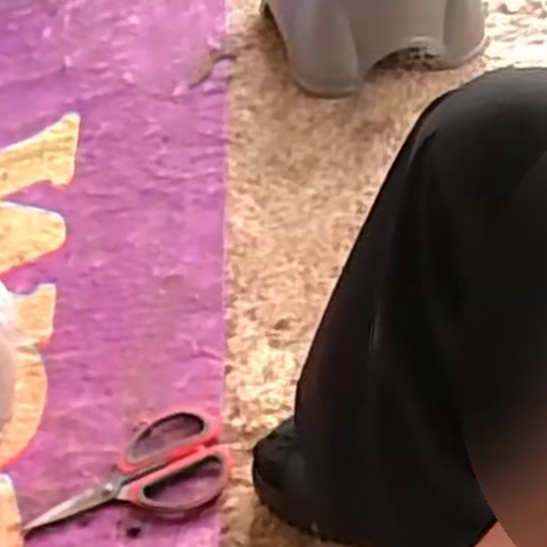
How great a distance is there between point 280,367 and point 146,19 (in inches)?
20.91

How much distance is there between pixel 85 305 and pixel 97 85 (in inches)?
12.01

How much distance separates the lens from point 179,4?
1181mm

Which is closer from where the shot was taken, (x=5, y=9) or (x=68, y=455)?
(x=68, y=455)

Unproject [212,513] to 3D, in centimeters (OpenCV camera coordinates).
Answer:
(-5.2, 20.4, 81.2)

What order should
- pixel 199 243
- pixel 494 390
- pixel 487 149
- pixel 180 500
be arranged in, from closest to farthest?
pixel 487 149, pixel 494 390, pixel 180 500, pixel 199 243

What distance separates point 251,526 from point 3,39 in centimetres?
72.5

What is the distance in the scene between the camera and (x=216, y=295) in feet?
3.09

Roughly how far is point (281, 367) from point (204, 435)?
0.10m

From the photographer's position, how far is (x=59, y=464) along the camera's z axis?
0.86 m

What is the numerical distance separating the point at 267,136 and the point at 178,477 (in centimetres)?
40.1

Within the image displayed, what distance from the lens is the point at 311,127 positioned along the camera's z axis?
1046mm

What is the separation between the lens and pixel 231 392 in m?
0.88

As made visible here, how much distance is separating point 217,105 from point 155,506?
0.47m

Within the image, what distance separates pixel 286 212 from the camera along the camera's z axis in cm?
99.1

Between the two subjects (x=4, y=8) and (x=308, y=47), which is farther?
(x=4, y=8)

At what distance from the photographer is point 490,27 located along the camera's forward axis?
1088 millimetres

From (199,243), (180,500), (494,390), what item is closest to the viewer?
(494,390)

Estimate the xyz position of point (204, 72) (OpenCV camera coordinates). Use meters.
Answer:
(-0.081, -0.236, 1.105)

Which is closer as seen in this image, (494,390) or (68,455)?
(494,390)

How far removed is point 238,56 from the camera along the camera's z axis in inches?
44.09

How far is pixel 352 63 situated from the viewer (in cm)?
102.8

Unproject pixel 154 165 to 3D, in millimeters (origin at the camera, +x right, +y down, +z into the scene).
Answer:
(-132, -119, 1044)
